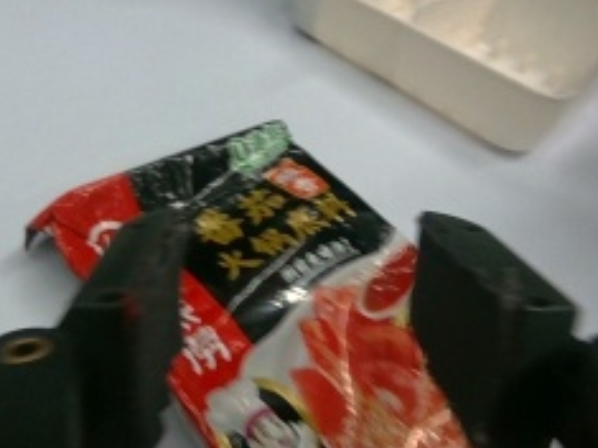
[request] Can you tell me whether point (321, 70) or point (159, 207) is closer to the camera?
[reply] point (159, 207)
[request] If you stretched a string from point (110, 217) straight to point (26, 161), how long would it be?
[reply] around 3.3 in
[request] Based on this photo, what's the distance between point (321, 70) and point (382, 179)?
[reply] around 4.7 in
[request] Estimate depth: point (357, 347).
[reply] around 8.8 in
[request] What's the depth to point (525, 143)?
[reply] around 14.8 in
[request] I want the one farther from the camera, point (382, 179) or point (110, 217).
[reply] point (382, 179)
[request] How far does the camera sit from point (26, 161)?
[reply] around 11.3 in
